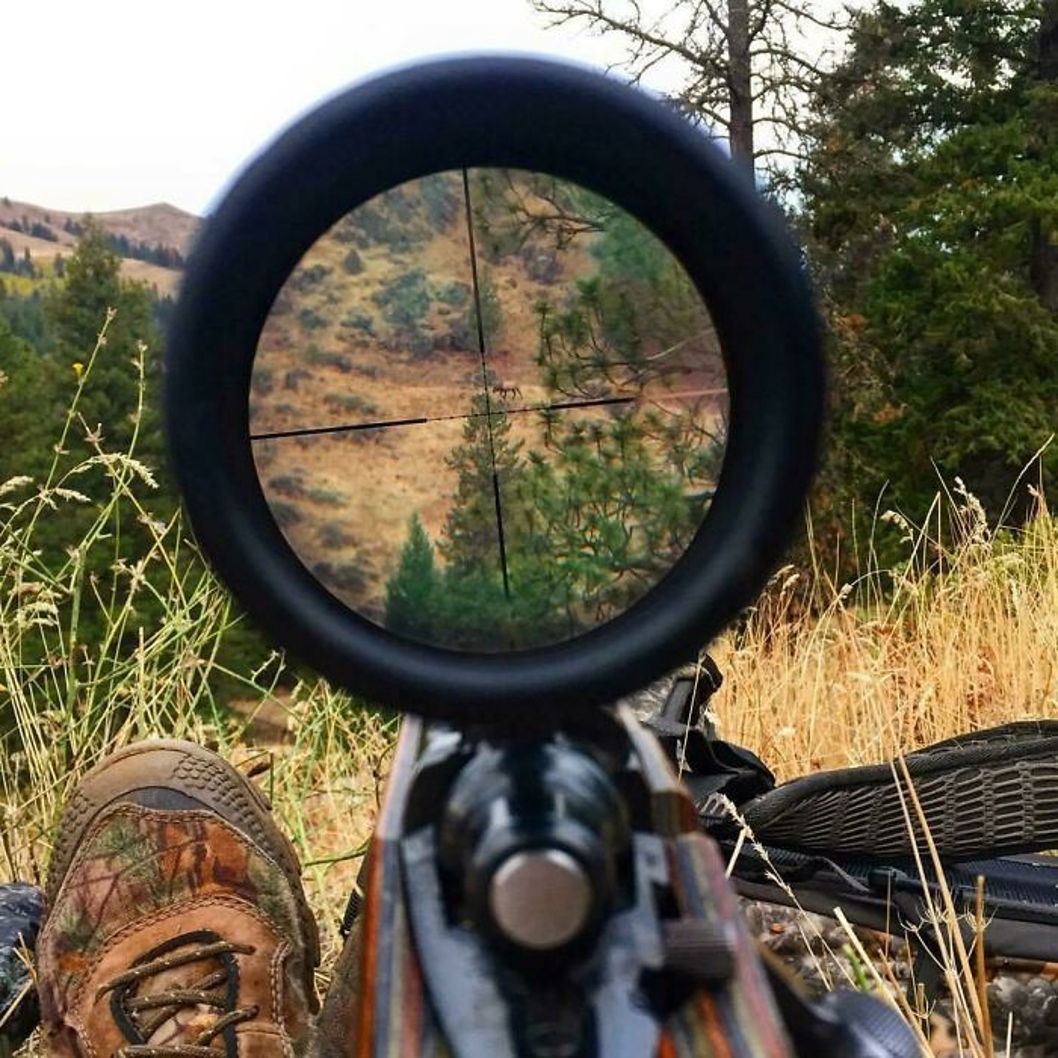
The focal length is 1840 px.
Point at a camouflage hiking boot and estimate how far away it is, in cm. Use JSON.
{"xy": [176, 916], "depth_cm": 75.6}
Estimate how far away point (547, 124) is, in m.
0.45
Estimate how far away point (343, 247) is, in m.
0.47
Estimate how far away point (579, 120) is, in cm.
45.0
